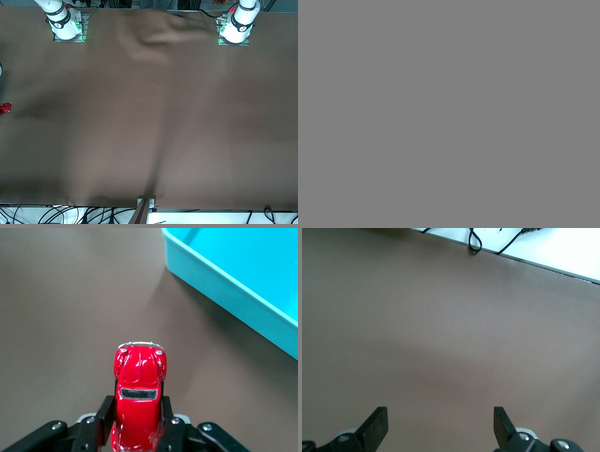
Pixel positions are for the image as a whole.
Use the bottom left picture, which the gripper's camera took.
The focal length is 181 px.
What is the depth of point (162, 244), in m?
0.29
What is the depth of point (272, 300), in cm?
29.8
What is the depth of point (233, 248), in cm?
29.8
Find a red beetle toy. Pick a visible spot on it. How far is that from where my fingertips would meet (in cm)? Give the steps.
Where the fingertips would meet: pixel (138, 406), depth ≈ 16.4 cm
Red beetle toy: pixel (139, 396), depth ≈ 13.7 cm
Forward = object depth − fingertip depth = 13.7 − 16.4 = -2.7 cm
Right of the fingertips ≈ 0.2 cm
Down from the fingertips ≈ -1.8 cm
Straight-line distance = √(forward² + right² + down²) = √((-2.7)² + 0.2² + (-1.8)²) = 3.3 cm
